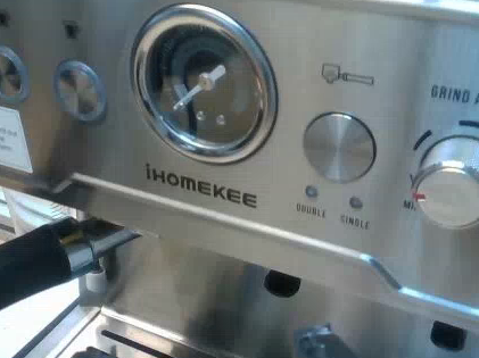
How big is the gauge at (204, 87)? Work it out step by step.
True span: about 4.6 cm
Endpoints: (204, 7), (204, 160)
Span in pixels = 160 - 7 = 153 px
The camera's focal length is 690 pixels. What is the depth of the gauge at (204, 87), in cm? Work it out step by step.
Distance from the camera = focal length * true span / span in pixels = 690 * 4.6 / 153 = 20.7 cm
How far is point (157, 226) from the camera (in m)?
0.24
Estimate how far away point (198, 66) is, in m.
0.20
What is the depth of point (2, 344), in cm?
44.6
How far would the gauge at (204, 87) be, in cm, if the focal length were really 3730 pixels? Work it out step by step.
Distance from the camera = focal length * true span / span in pixels = 3730 * 4.6 / 153 = 112.1 cm
